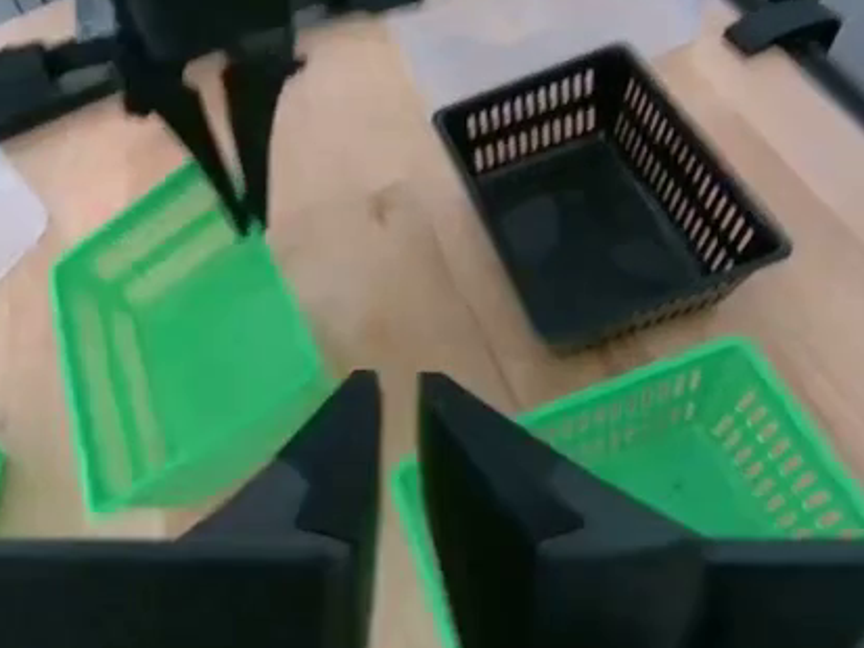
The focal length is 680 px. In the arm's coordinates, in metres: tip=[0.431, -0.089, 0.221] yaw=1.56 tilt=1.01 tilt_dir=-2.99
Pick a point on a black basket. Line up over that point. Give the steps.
Black basket: at (632, 233)
Going straight down, the gripper lands at: (503, 646)
Gap right in the picture ≈ 0.097 m
Gap up in the picture ≈ 0.192 m
Picture right, in the arm's axes = (cos(yaw), sin(yaw)) = (cos(1.56), sin(1.56)) = (0.011, 1.000)
Picture up, in the arm's axes = (-sin(yaw), cos(yaw)) = (-1.000, 0.011)
Move = gap right × picture right + gap up × picture up = 0.097 × (0.011, 1.000) + 0.192 × (-1.000, 0.011) = (-0.191, 0.099) m
Goal = tip + move = (0.431, -0.089) + (-0.191, 0.099) = (0.240, 0.010) m
Length of the move = √((-0.191)² + 0.099²) = 0.215 m
Lined up to begin with (within 0.02 m)? 0.215 ≥ 0.02, so no
